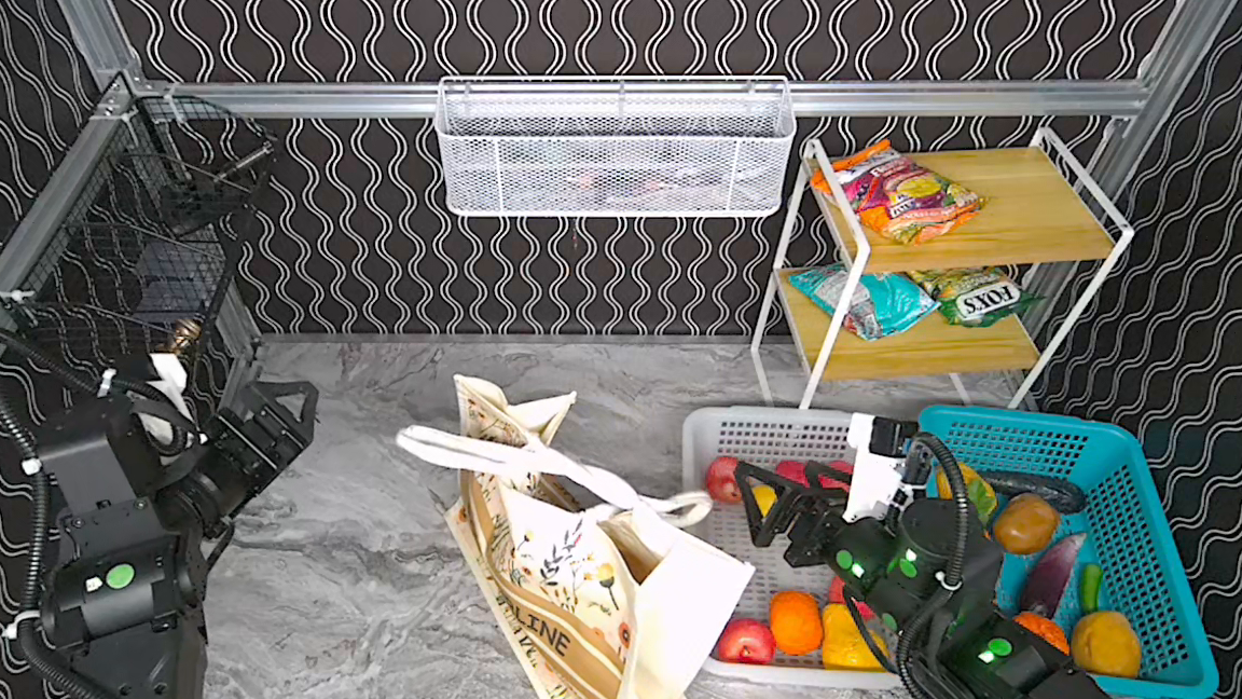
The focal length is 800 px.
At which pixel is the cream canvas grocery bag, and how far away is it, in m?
(607, 627), 0.746 m
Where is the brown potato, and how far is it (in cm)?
(1024, 524), 96.6 cm
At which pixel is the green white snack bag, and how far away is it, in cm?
(970, 298), 101.7 cm
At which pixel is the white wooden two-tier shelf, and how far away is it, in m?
(887, 288), 1.017 m
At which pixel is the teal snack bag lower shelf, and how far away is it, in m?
(878, 305), 1.018 m
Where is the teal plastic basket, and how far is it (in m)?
(1101, 463), 1.011 m
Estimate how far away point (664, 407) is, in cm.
115.5
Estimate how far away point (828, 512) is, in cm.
65.5
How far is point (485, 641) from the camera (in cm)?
92.8
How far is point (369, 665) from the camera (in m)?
0.914
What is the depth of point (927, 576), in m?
0.574
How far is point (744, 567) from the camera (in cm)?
69.6
